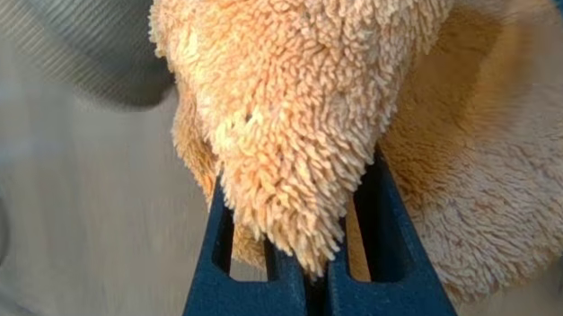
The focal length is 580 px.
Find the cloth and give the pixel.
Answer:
(353, 3)

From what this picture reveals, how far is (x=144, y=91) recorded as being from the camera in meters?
0.297

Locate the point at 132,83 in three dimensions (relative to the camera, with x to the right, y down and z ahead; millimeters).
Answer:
(-76, -38, 289)

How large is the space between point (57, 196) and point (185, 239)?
25.2 centimetres

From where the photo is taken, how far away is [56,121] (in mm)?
567

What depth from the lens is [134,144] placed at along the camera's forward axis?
0.454m

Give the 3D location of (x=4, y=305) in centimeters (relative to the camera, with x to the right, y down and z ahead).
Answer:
(-51.8, 27.5, 106.1)

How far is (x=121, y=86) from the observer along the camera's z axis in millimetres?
290

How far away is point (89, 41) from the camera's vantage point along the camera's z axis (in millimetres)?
262

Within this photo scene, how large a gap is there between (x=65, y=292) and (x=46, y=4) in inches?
21.93

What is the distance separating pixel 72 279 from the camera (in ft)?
2.247

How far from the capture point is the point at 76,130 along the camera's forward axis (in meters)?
0.533

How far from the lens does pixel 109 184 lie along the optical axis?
51.2 centimetres
